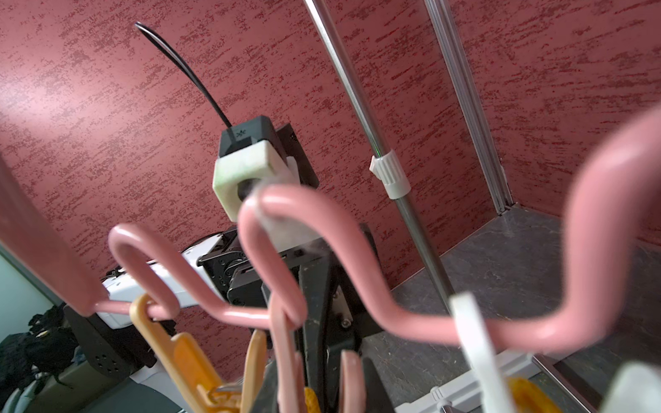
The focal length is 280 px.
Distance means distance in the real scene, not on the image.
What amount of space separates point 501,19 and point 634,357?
22.80 inches

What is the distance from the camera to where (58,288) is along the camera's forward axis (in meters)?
0.13

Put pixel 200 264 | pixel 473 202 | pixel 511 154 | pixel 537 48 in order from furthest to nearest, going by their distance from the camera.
pixel 473 202 → pixel 511 154 → pixel 537 48 → pixel 200 264

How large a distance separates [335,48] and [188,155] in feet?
1.62

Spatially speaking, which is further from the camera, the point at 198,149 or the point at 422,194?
the point at 422,194

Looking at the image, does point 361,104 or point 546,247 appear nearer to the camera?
point 361,104

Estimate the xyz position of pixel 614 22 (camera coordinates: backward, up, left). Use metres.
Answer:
(-0.421, 0.244, -0.407)

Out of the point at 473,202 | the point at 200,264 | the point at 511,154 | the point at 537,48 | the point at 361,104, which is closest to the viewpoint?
the point at 200,264

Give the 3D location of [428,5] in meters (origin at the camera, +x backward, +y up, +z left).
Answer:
(-0.685, 0.440, -0.229)

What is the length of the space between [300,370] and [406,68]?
758 millimetres

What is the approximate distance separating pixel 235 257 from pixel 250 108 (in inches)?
18.75

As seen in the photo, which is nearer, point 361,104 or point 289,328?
point 289,328

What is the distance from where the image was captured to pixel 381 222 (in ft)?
2.60

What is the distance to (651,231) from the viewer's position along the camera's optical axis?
20.86 inches

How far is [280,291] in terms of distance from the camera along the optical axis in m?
0.07

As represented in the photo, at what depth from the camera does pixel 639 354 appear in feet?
1.34

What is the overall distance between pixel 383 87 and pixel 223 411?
72.1cm

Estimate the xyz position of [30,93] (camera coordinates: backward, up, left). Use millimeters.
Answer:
(-556, 208, 599)

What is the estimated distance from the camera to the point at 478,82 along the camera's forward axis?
2.364ft

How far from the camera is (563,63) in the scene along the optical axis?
51.4 cm

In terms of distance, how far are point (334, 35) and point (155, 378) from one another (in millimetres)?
450

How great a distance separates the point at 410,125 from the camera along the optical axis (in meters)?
0.75

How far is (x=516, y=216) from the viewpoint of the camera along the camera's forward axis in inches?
29.99
